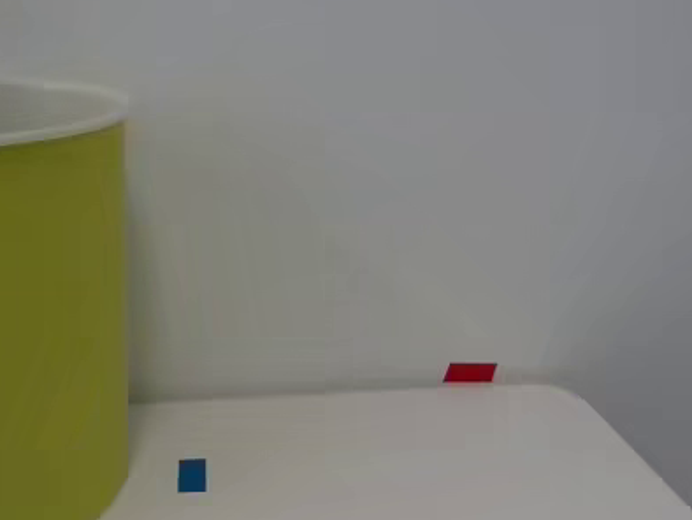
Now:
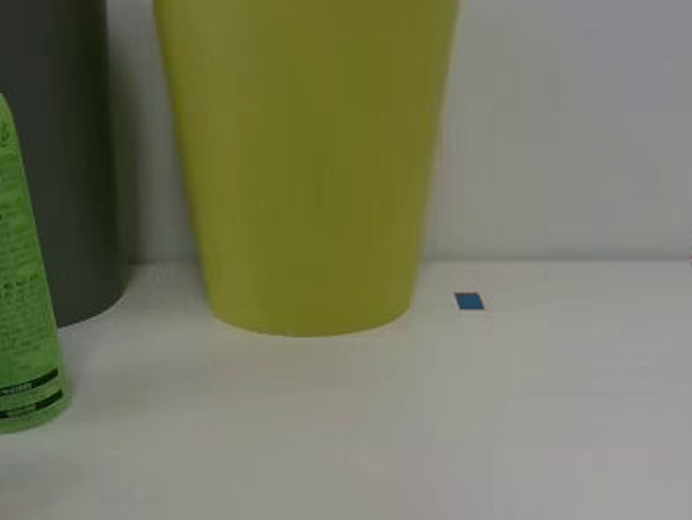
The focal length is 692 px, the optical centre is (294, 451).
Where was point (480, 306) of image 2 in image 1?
[203, 477]
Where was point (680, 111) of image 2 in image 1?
[414, 248]
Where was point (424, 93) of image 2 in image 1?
[83, 300]
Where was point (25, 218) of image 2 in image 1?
out of view
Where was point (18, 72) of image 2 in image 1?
out of view
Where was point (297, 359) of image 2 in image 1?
out of view
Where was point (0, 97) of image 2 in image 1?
out of view
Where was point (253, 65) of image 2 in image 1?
out of view
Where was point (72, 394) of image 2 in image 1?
out of view
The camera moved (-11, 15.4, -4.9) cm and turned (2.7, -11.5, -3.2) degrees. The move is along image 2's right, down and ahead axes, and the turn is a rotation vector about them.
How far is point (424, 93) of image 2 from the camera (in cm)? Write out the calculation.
Same point in image 1: (83, 300)
Lens distortion: small
With the camera's turn undone = (83, 300) rotated by (-2.7, 11.5, 3.2) degrees = (236, 332)
Parallax in y = 332 - 93 = 239 px
Pixels from centre = 332 - 451 = -119 px
Depth = (focal length * move down - pixels from centre * move ahead) / parallax = (692 * 15.4 - (-119) * (-4.9)) / 239 = (10656.8 - 583.1) / 239 = 10073.7 / 239 = 42.1 cm
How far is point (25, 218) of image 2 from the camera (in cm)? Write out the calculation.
Same point in image 1: out of view, so can't triangulate
Depth by eye ≈ 32.9 cm
